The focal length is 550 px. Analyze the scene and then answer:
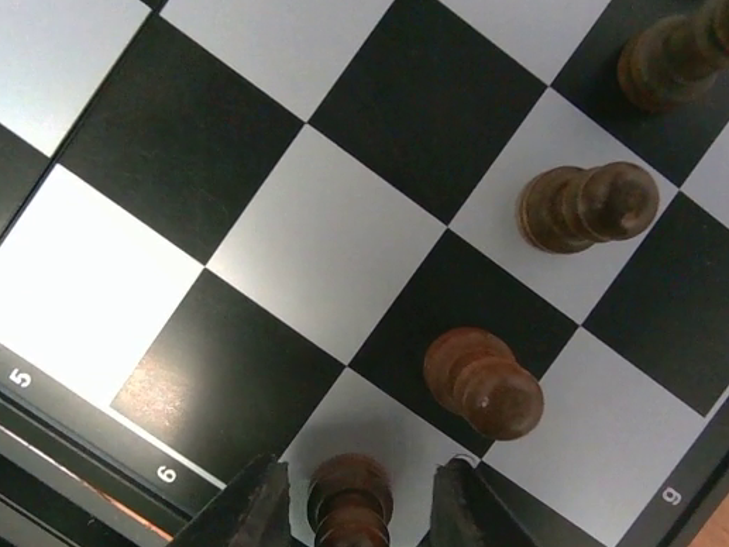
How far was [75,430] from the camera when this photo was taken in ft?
0.33

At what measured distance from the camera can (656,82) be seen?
9.5 centimetres

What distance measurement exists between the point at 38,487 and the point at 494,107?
13.8 centimetres

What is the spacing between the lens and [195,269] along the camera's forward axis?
10.0cm

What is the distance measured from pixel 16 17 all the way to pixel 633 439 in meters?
0.14

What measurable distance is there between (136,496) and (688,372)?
10.8 cm

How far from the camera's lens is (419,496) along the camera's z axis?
0.341 ft

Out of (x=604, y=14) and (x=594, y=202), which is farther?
(x=604, y=14)

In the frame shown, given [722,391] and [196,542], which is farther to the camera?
[722,391]

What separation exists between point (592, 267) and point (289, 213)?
0.06 m

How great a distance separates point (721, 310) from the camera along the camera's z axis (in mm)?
106

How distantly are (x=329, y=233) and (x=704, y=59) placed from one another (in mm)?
65

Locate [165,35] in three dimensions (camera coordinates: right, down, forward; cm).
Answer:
(-3.5, -4.2, 9.8)

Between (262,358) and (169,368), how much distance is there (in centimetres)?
1.7

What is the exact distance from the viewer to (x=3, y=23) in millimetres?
96

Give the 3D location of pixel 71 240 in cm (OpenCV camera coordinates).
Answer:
(-5.3, -0.6, 9.8)

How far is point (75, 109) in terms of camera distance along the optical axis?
0.10 meters

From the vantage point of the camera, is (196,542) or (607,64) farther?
(607,64)

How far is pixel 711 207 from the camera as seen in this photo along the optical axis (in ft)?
0.34

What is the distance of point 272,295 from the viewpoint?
101 millimetres

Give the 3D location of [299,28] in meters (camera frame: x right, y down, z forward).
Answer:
(-0.012, -0.043, 0.099)
